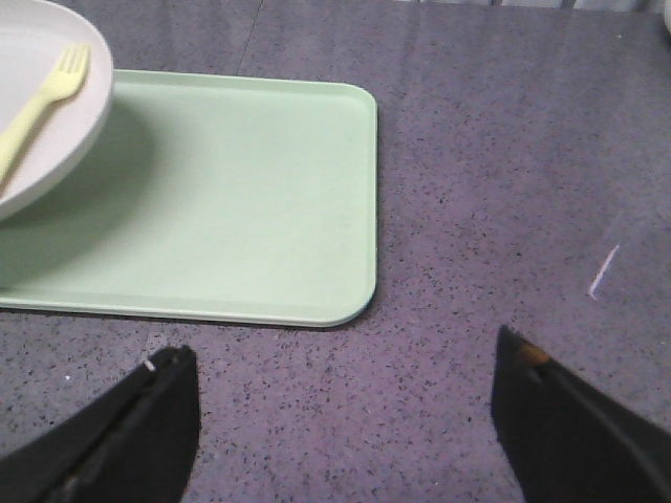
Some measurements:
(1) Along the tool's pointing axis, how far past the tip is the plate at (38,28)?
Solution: Around 32.1 centimetres to go.
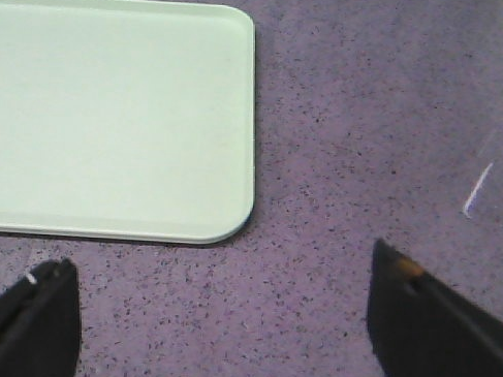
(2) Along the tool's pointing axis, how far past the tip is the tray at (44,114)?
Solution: Around 27.0 centimetres to go.
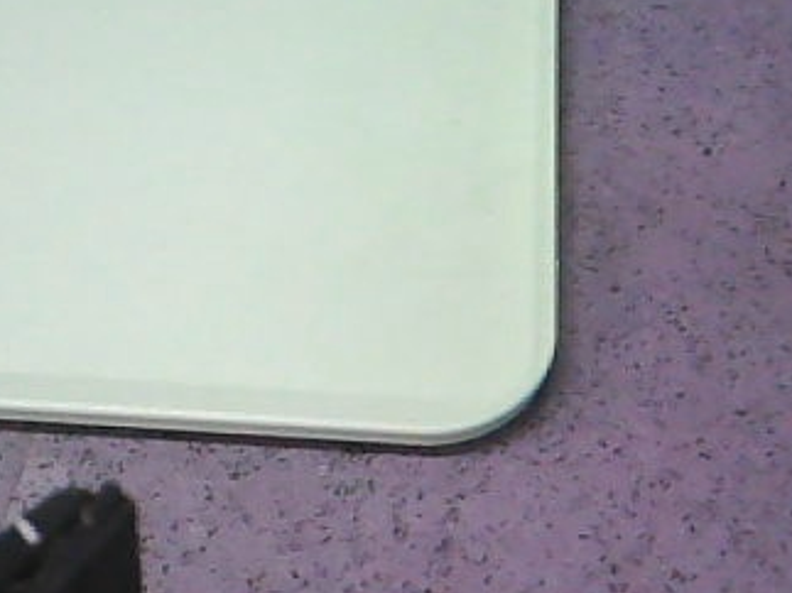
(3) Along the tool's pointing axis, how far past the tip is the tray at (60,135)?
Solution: Around 26.9 centimetres to go.
